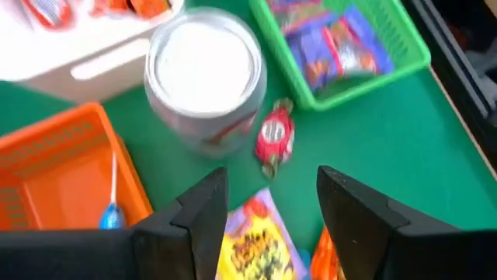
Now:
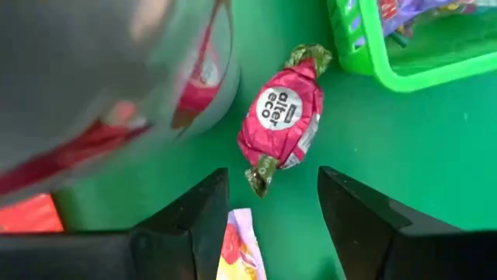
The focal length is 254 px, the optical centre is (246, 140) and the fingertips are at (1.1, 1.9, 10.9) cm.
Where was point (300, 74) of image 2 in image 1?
[280, 113]
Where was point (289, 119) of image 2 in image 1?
[279, 135]
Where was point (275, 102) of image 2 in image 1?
[270, 129]
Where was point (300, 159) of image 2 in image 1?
[289, 155]
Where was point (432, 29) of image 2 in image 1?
[336, 86]
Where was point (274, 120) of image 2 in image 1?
[272, 137]
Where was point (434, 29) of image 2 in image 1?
[337, 85]
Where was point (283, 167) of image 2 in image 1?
[281, 160]
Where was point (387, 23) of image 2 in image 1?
[313, 84]
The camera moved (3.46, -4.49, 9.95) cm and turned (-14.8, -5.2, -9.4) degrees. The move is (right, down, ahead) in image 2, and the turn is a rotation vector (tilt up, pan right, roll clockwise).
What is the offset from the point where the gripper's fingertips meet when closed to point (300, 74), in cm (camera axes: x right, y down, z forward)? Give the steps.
In image 1: (280, 113)
Lens distortion: small
Corrected for the turn = (280, 113) rotated by (14.8, 5.2, 9.4) degrees = (317, 51)
Shift in y = 51 - 74 = -23 px
Pixels from centre = 51 - 140 = -89 px
Depth = (focal length · move down - pixels from centre · move ahead) / shift = (254 · (-4.49) - (-89) · 9.95) / (-23) = (-1140.46 - (-885.55)) / (-23) = -254.91 / (-23) = 11.1 cm
Right of the camera = (x - centre x) · depth / focal length = (300 - 246) · 11.1 / 254 = 2.4 cm
Down from the camera = (y - centre y) · depth / focal length = (74 - 140) · 11.1 / 254 = -2.9 cm
Offset = (right, down, depth) - fingertips = (2.4, -2.9, 11.1) - (1.1, 1.9, 10.9) = (1.3, -4.8, 0.2) cm
Between the fingers? no
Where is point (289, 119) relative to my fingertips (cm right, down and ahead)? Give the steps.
In image 1: (279, 135)
Lens distortion: small
Corrected for the turn = (279, 135) rotated by (14.8, 5.2, 9.4) degrees = (310, 75)
Shift in y = 75 - 119 = -44 px
Pixels from centre = 75 - 140 = -65 px
Depth = (focal length · move down - pixels from centre · move ahead) / shift = (254 · (-4.49) - (-65) · 9.95) / (-44) = (-1140.46 - (-646.75)) / (-44) = -493.71 / (-44) = 11.2 cm
Right of the camera = (x - centre x) · depth / focal length = (289 - 246) · 11.2 / 254 = 1.9 cm
Down from the camera = (y - centre y) · depth / focal length = (119 - 140) · 11.2 / 254 = -0.9 cm
Offset = (right, down, depth) - fingertips = (1.9, -0.9, 11.2) - (1.1, 1.9, 10.9) = (0.8, -2.8, 0.3) cm
Between the fingers? no
